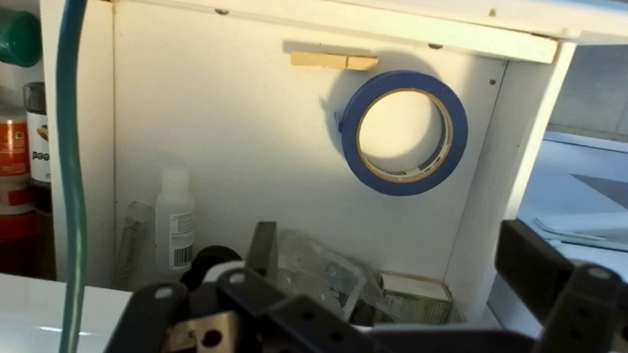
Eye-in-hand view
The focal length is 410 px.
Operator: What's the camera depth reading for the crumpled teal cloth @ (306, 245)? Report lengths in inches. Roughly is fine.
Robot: I can't find the crumpled teal cloth in this picture.
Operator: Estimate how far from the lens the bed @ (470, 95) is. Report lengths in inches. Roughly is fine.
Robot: I don't see any bed in this image.
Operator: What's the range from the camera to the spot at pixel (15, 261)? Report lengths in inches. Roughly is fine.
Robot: 15 inches
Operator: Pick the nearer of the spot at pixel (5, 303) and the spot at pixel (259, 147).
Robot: the spot at pixel (5, 303)
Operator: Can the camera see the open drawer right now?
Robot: yes
